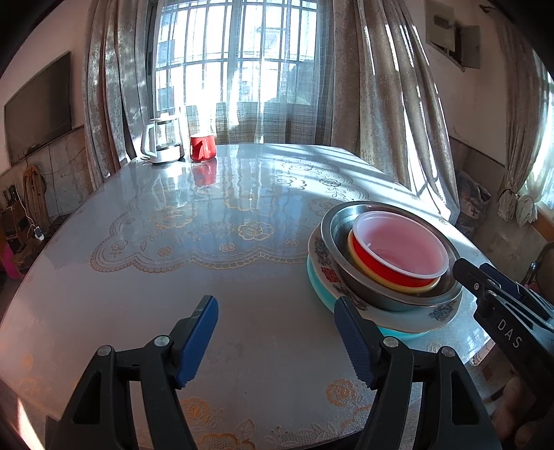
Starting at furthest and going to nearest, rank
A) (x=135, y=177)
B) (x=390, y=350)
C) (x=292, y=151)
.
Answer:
(x=292, y=151), (x=135, y=177), (x=390, y=350)

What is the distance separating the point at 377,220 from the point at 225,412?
25.2 centimetres

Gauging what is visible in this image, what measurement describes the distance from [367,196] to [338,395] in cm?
44.4

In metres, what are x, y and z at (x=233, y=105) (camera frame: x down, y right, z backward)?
(-0.739, -0.226, -0.967)

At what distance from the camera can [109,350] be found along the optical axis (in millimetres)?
59

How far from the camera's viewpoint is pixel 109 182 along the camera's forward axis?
519mm

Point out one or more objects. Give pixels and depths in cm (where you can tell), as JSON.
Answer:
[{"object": "teal plate", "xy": [313, 280]}, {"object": "steel bowl", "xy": [360, 287], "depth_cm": 16.4}, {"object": "curtained window", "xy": [239, 69]}, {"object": "red bowl", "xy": [377, 265], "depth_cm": 16.8}, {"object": "kettle", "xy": [161, 145], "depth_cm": 60.9}, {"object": "red mug", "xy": [203, 147], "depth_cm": 59.9}]

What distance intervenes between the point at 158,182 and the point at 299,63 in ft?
3.397

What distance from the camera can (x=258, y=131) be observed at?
1.025m

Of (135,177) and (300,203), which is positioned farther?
(135,177)

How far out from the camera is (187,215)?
0.361 metres

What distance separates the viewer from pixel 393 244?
234 mm

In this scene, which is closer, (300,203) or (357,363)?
(357,363)

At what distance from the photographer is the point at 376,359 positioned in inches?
2.55

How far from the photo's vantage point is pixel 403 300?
139mm

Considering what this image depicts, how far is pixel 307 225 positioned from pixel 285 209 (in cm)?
6.2

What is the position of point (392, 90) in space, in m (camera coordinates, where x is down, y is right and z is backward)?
(-0.759, 0.585, -0.744)

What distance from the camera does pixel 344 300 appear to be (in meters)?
0.104
